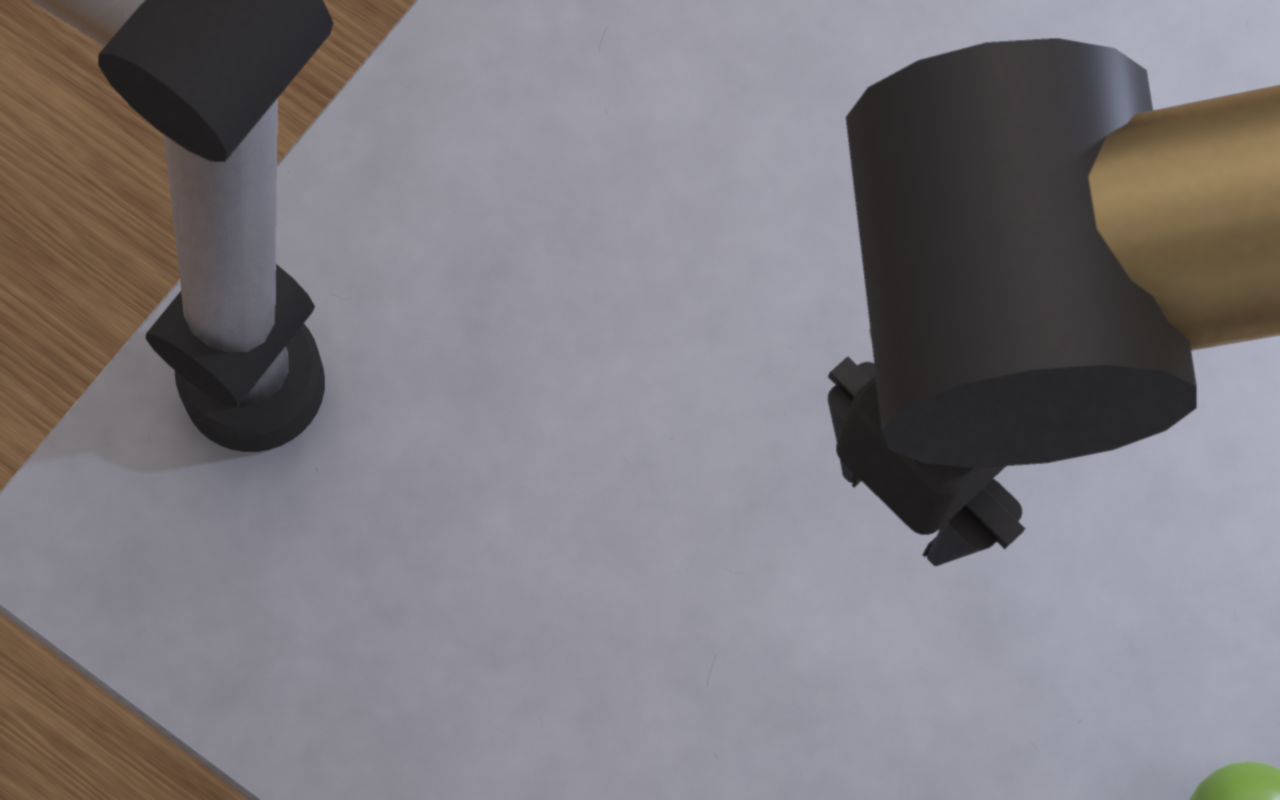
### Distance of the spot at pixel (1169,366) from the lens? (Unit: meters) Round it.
The depth is 0.8 m.

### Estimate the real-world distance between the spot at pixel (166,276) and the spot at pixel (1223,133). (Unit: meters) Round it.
The distance is about 1.4 m.

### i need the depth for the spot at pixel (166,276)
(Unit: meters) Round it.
Its depth is about 2.1 m.

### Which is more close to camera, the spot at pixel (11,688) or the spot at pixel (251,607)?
The spot at pixel (251,607) is in front.

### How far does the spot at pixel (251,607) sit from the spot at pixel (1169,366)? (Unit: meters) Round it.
It's about 0.7 m.

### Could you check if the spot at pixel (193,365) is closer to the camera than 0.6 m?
no

